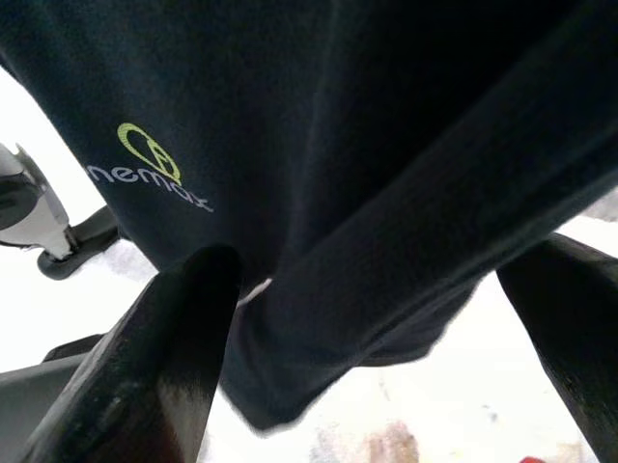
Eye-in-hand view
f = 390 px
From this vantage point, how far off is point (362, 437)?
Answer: 61.1 cm
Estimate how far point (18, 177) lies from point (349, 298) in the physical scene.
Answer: 48.8 cm
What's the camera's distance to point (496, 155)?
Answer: 6.2 cm
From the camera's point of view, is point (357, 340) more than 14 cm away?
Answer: no
